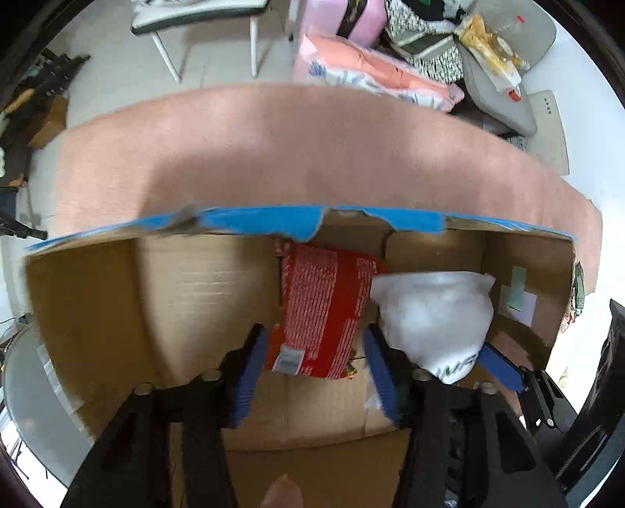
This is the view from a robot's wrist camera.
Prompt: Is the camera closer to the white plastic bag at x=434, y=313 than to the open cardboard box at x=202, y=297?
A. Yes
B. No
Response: A

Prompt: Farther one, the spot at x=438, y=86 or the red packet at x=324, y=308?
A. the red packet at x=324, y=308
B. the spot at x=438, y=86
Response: B

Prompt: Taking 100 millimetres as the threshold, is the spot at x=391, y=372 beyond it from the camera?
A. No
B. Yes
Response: A

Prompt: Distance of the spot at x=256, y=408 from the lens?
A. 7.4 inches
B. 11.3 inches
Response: A

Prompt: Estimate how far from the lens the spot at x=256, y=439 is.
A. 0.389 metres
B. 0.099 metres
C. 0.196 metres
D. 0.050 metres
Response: C

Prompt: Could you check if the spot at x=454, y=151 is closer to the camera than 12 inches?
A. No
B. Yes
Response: B

